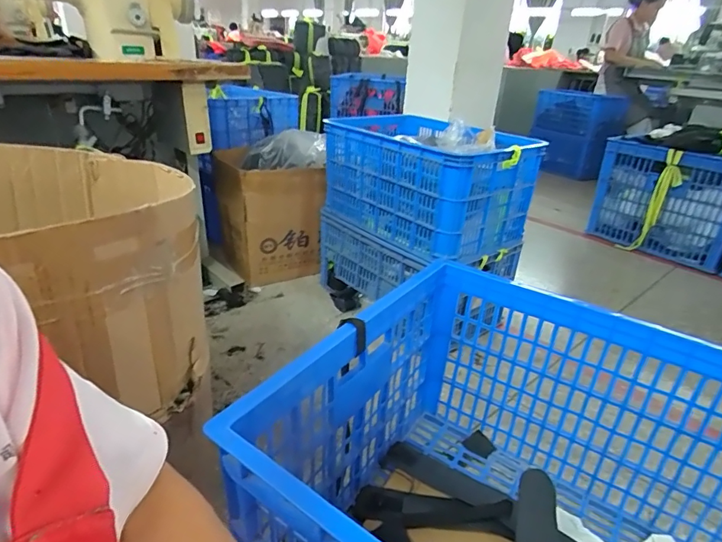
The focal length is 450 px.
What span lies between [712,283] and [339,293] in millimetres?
1597

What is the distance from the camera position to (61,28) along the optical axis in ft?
7.23

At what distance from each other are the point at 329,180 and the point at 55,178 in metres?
0.78

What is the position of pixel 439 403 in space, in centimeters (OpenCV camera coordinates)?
(19.0, 31.8, 107.1)

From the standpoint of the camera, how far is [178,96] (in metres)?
1.22

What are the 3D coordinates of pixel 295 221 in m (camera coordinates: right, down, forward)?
(-0.228, -0.172, 1.551)

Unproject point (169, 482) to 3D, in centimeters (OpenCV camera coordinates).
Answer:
(-14.2, 15.7, 33.2)

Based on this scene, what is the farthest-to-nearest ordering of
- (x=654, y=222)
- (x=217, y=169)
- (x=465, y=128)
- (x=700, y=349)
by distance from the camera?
(x=654, y=222), (x=217, y=169), (x=465, y=128), (x=700, y=349)

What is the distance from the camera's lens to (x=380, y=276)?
4.484ft

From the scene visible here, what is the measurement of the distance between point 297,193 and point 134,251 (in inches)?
40.93

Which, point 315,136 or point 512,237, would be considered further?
point 315,136

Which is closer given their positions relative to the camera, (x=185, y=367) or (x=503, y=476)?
(x=185, y=367)

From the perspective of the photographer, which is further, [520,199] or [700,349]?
[520,199]

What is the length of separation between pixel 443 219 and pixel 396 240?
190 mm

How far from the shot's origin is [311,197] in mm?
1525

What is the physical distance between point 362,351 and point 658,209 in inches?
71.66

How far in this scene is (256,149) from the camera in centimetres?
171.2

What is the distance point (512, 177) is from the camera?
1209 millimetres

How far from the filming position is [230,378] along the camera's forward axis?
1187mm

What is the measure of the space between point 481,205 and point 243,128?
3.398 feet

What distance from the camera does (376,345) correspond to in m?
0.79

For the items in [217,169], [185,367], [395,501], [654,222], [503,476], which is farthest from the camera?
[654,222]

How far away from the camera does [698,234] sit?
1.88 meters
